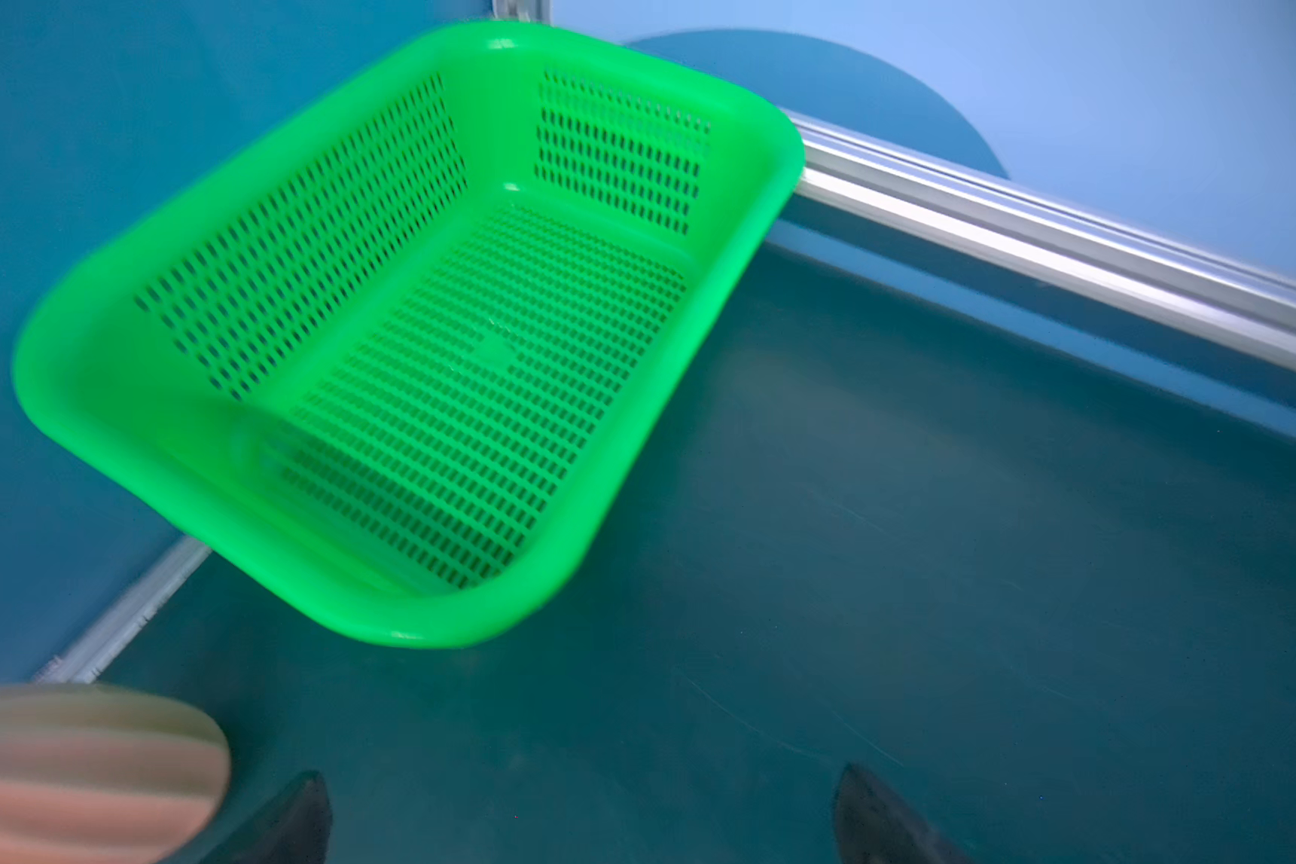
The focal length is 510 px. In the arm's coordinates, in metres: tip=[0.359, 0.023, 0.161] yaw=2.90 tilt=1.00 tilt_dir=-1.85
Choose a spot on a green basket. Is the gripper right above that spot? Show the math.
Green basket: pixel (751, 234)
Spot straight below the gripper: (566, 775)
Offset right in the picture ≈ 0.082 m
Offset up in the picture ≈ 0.209 m
Picture right, in the arm's axes = (cos(yaw), sin(yaw)) = (cos(2.90), sin(2.90)) = (-0.971, 0.239)
Picture up, in the arm's axes = (-sin(yaw), cos(yaw)) = (-0.239, -0.971)
Move = offset right × picture right + offset up × picture up = 0.082 × (-0.971, 0.239) + 0.209 × (-0.239, -0.971) = (-0.130, -0.183) m
Target = tip + move = (0.359, 0.023) + (-0.130, -0.183) = (0.229, -0.160) m
Distance to move = √((-0.130)² + (-0.183)²) = 0.224 m
Lined up (within 0.02 m)? 0.224 ≥ 0.02, so no
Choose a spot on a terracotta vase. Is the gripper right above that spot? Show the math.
Terracotta vase: pixel (47, 783)
Spot straight below the gripper: (566, 775)
Offset right in the picture ≈ -0.164 m
Offset up in the picture ≈ -0.003 m
Picture right, in the arm's axes = (cos(yaw), sin(yaw)) = (cos(2.90), sin(2.90)) = (-0.971, 0.239)
Picture up, in the arm's axes = (-sin(yaw), cos(yaw)) = (-0.239, -0.971)
Move = offset right × picture right + offset up × picture up = -0.164 × (-0.971, 0.239) + (-0.003) × (-0.239, -0.971) = (0.160, -0.036) m
Target = tip + move = (0.359, 0.023) + (0.160, -0.036) = (0.519, -0.013) m
Distance to move = √(0.160² + (-0.036)²) = 0.164 m
Lined up (within 0.02 m)? 0.164 ≥ 0.02, so no
